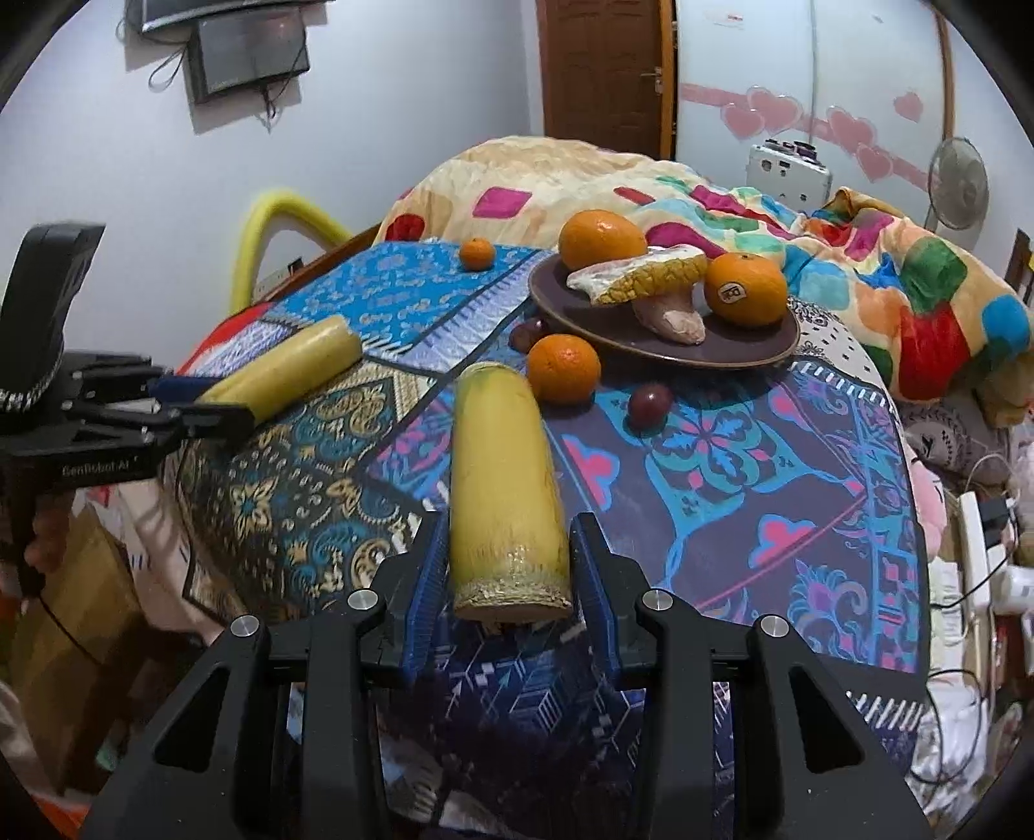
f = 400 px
**How wide should I open the fingers to get around the dark plum at x=650, y=408?
A. 2.0 centimeters B. 3.8 centimeters**
A

**Between the loose orange at x=564, y=369 and the dark plum at x=650, y=408, how far is it?
A. 11.0 centimeters B. 6.9 centimeters C. 4.4 centimeters D. 2.8 centimeters**
C

